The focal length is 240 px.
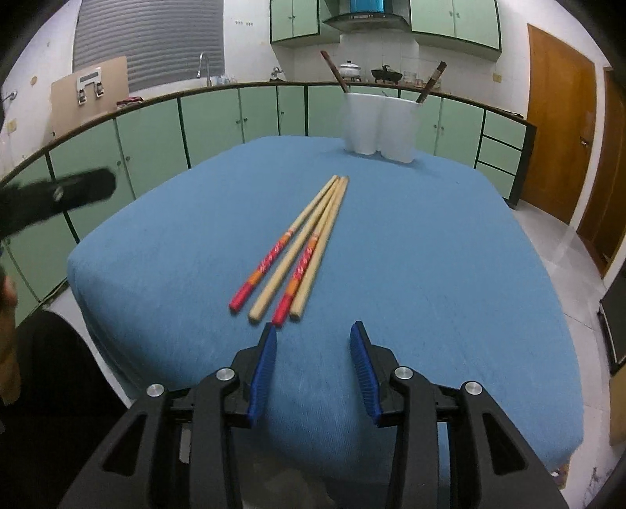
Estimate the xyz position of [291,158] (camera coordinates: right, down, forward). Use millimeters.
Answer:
(-38, -193, 399)

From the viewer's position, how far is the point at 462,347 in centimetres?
11.9

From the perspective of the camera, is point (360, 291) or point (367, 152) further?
point (367, 152)

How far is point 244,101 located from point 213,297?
73.62 inches

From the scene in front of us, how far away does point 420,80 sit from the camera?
1.481 m

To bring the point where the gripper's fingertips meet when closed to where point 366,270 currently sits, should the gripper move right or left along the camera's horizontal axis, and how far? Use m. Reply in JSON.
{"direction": "right", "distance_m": 0.038}

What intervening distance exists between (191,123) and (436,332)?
168.5cm

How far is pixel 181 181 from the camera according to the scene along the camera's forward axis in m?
0.346

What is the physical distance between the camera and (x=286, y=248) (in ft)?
0.634

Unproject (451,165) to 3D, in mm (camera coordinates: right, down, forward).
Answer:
(301, -220, 426)

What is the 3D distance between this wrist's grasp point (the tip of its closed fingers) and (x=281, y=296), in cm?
3.7

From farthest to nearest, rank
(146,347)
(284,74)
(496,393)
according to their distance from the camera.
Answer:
(284,74)
(146,347)
(496,393)

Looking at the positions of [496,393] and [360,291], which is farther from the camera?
[360,291]

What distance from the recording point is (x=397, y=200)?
0.873ft

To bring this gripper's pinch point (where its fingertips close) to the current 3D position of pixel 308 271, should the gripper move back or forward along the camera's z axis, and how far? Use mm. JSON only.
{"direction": "forward", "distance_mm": 36}

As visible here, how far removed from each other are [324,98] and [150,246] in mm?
2360

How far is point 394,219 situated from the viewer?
23.1cm

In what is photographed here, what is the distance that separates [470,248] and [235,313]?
0.694 feet

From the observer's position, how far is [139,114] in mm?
880

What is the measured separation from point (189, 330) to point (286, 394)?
2.87 inches

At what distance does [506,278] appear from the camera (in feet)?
0.531

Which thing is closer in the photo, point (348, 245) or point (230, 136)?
point (348, 245)

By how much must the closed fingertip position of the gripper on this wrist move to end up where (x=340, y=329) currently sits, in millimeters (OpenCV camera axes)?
(15, 0, 5)

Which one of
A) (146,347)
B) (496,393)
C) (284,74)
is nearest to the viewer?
(496,393)

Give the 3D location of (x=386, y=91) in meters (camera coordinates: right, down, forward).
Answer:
(0.625, -1.494, 1.580)

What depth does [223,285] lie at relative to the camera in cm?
16.2

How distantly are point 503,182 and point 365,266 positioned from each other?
2117 mm
